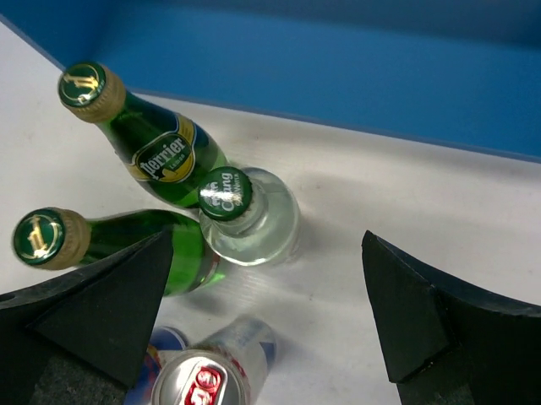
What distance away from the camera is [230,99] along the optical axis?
1.131 feet

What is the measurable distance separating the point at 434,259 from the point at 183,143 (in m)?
0.24

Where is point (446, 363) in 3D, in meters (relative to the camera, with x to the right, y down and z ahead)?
(0.038, 0.037, 0.074)

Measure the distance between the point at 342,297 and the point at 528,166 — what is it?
0.694ft

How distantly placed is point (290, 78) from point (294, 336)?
0.25 meters

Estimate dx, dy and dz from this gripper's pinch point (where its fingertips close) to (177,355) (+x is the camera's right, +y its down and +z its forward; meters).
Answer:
(-0.049, 0.066, 0.030)

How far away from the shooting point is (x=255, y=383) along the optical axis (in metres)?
0.19

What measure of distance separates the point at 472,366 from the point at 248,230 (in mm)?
123

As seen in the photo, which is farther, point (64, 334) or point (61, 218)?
point (61, 218)

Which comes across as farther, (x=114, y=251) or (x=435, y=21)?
(x=435, y=21)

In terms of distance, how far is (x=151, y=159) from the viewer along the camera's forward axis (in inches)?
8.26

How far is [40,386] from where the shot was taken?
0.235 feet

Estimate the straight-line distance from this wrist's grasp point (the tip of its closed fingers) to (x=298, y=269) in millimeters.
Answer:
168

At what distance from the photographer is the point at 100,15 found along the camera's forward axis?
0.38 m

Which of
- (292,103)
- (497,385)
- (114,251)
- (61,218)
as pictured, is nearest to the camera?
(497,385)

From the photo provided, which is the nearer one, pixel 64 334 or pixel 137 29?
pixel 64 334

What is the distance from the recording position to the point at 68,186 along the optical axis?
0.35 metres

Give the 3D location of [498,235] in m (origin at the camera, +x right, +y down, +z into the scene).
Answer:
(0.199, 0.032, 0.296)

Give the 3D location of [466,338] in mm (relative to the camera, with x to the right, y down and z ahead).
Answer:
(38, 28, 66)

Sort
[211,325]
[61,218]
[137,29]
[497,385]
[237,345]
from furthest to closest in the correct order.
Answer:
[137,29] > [211,325] > [237,345] > [61,218] > [497,385]

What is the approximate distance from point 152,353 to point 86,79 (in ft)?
0.63

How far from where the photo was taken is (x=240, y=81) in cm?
34.8

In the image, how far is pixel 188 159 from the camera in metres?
0.23

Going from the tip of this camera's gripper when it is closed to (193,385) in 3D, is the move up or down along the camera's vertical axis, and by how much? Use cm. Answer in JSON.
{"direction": "down", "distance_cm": 7.7}

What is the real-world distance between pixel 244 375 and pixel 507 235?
0.855 ft

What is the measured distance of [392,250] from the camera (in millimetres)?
117

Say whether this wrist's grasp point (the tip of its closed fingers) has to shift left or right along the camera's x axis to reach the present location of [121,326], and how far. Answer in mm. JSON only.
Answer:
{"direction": "left", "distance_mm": 43}
